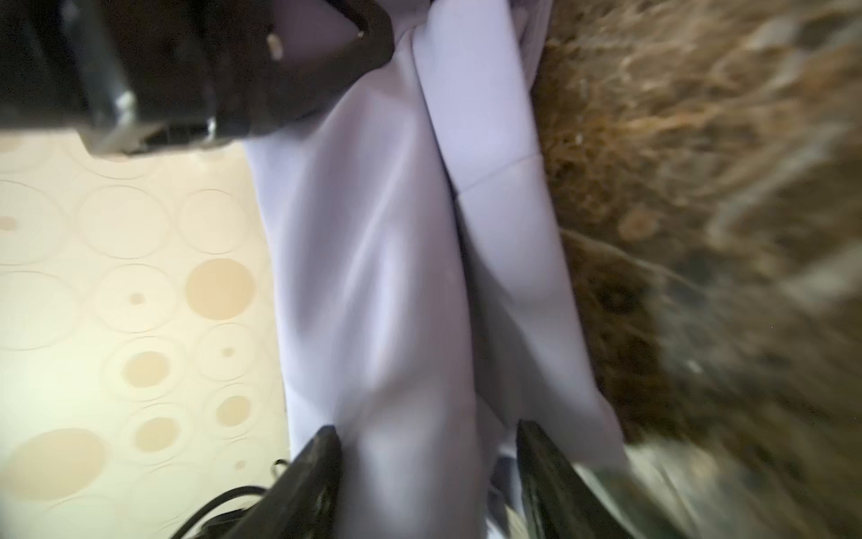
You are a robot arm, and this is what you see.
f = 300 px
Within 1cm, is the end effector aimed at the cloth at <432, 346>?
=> no
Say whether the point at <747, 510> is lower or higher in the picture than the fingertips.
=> lower
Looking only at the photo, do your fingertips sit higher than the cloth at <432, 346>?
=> no
